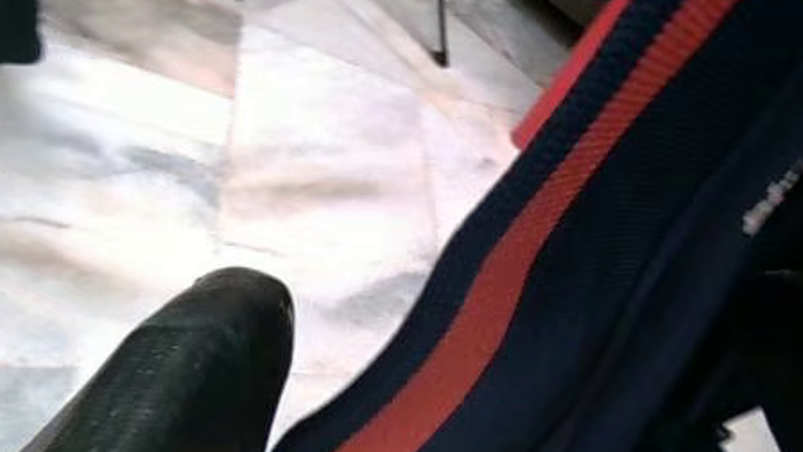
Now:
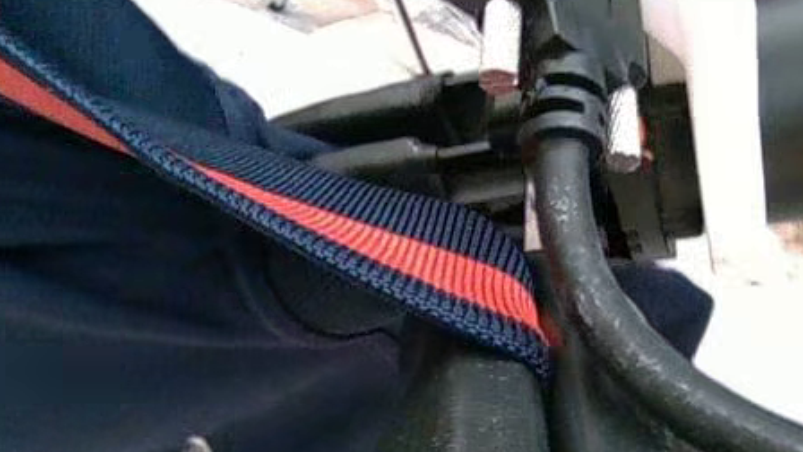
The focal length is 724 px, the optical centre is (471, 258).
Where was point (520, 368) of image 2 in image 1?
moved
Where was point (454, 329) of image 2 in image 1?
moved
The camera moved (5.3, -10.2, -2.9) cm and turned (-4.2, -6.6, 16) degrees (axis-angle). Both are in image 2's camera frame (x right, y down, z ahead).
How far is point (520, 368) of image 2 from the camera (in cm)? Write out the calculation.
In image 1: it moved, so can't triangulate
Depth by eye: about 6.8 cm
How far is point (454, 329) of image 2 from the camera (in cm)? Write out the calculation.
In image 1: it moved, so can't triangulate
Depth by eye: about 7.0 cm
